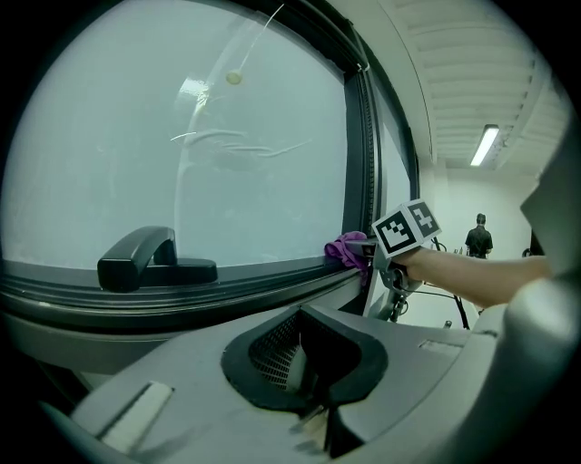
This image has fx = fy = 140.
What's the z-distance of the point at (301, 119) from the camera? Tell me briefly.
From the lens, the point at (301, 119) is about 0.253 m away.
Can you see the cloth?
Yes.
